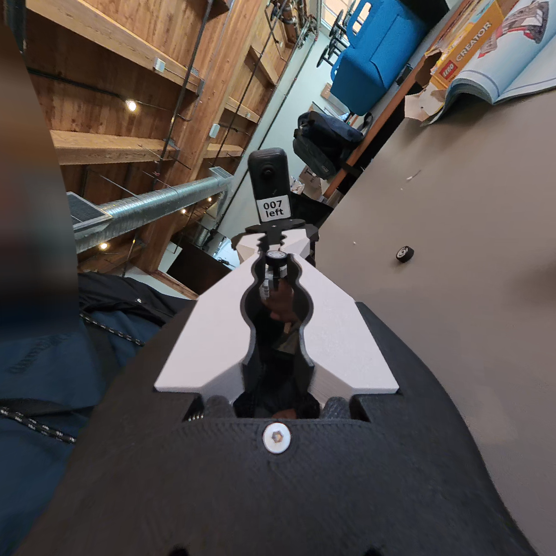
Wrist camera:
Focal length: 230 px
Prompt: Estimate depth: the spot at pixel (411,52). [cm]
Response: 107.2 cm

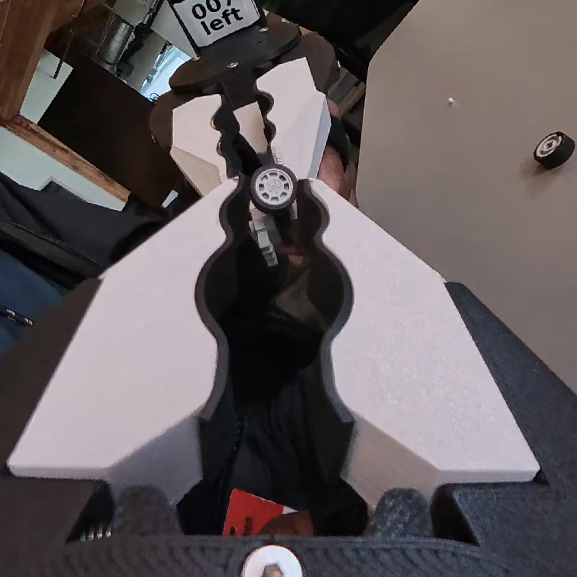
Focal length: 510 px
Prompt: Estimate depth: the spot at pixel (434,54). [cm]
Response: 40.9 cm

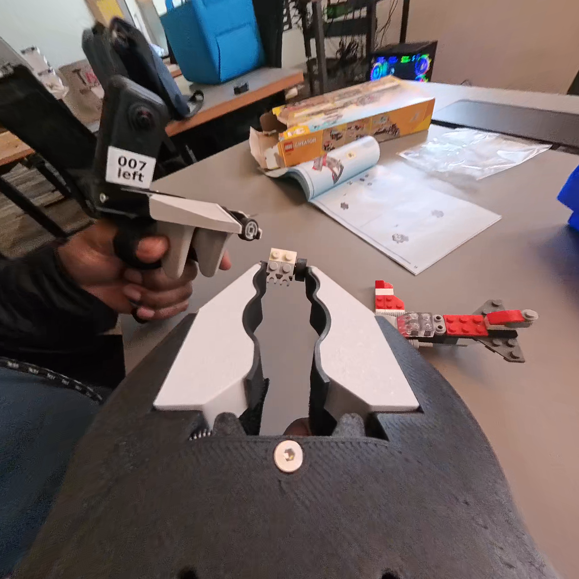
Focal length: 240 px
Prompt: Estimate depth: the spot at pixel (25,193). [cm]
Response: 327.0 cm

